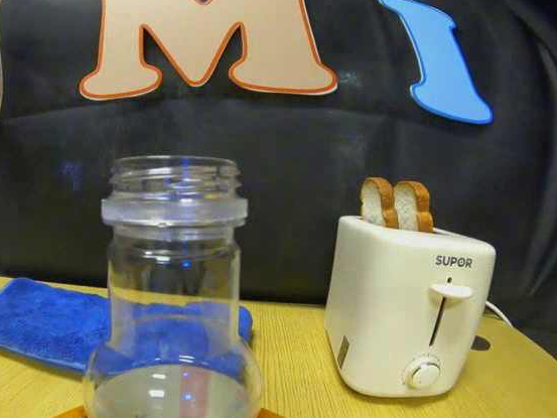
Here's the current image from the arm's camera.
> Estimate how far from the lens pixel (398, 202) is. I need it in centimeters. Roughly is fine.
~37 cm
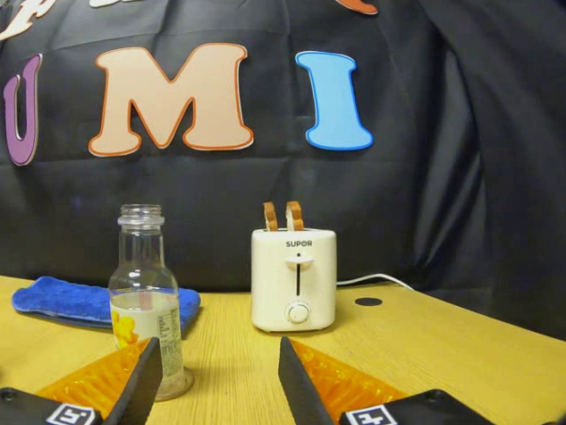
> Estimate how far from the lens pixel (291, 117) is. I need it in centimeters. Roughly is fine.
~60 cm
